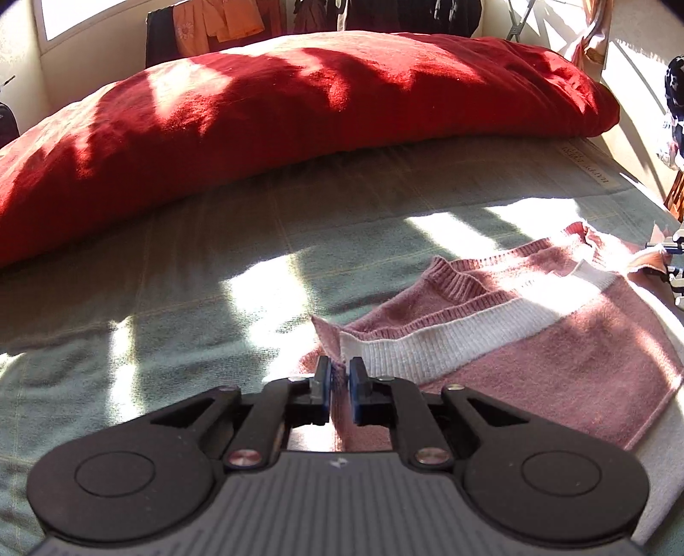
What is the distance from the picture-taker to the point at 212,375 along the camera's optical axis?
8.38 inches

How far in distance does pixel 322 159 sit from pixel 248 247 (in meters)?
0.171

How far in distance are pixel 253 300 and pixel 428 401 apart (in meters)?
0.194

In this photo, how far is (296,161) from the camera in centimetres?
36.2

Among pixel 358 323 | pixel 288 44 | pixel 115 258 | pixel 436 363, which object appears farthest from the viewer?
pixel 288 44

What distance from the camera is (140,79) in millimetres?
437

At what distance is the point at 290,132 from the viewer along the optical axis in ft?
1.094

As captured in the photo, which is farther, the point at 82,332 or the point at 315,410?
the point at 82,332

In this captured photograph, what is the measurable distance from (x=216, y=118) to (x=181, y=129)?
43 millimetres

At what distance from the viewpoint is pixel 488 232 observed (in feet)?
0.967

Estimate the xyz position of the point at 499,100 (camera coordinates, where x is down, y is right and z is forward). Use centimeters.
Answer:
(-29.0, 24.8, 38.3)

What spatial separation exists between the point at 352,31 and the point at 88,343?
73.1 cm

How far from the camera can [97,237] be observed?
327 mm

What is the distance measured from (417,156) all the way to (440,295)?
24.1cm

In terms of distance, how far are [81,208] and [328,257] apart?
12.42 inches

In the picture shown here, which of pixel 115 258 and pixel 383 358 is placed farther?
pixel 115 258

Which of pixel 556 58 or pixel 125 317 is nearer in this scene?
pixel 125 317

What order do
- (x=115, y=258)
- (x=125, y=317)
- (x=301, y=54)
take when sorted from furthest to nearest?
(x=301, y=54), (x=115, y=258), (x=125, y=317)

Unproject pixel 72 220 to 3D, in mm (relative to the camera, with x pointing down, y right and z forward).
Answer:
(-86, -334, 290)

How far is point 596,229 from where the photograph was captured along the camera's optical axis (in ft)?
0.993

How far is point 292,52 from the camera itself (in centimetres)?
39.4

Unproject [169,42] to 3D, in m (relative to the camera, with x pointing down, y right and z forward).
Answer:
(-1.052, -0.723, 0.911)

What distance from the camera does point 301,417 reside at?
0.316ft
